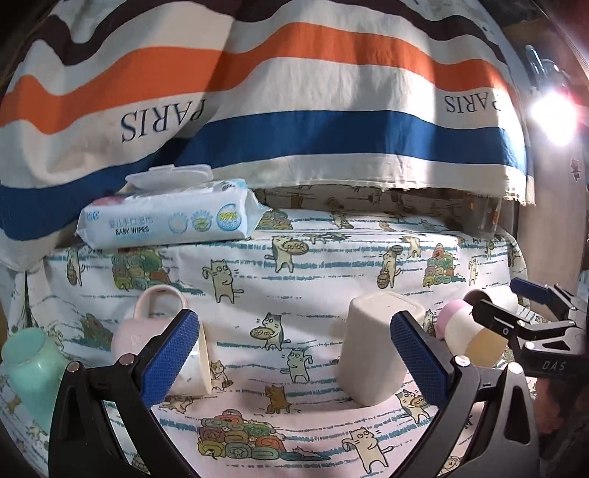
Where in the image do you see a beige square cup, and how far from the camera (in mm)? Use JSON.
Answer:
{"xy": [373, 349], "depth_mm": 173}

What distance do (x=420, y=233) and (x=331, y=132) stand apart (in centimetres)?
20.8

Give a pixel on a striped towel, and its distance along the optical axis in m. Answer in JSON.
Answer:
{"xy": [294, 110], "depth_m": 0.252}

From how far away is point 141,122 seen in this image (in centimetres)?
18.4

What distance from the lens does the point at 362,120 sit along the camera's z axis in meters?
0.264

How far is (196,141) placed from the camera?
9.90 inches

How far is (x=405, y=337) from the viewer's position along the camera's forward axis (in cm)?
9.3

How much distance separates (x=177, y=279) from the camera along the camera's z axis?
21.7cm

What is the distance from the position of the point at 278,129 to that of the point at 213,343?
0.909 feet

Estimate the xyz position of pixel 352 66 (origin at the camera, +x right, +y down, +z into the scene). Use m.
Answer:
(0.083, -0.253, 0.237)

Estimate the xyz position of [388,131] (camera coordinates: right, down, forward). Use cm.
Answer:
(12.7, -15.2, 25.5)

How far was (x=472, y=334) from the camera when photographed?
0.182m

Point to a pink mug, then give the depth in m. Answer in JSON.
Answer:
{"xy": [130, 335], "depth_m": 0.153}

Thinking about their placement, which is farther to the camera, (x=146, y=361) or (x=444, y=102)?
(x=444, y=102)

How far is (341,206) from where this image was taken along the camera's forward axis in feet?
1.312

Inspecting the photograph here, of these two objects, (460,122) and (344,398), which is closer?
(344,398)

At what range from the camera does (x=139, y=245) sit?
19.4 centimetres

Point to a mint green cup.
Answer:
(29, 362)

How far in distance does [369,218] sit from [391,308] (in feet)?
0.653

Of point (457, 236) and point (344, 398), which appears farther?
point (457, 236)

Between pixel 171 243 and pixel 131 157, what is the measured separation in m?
0.126
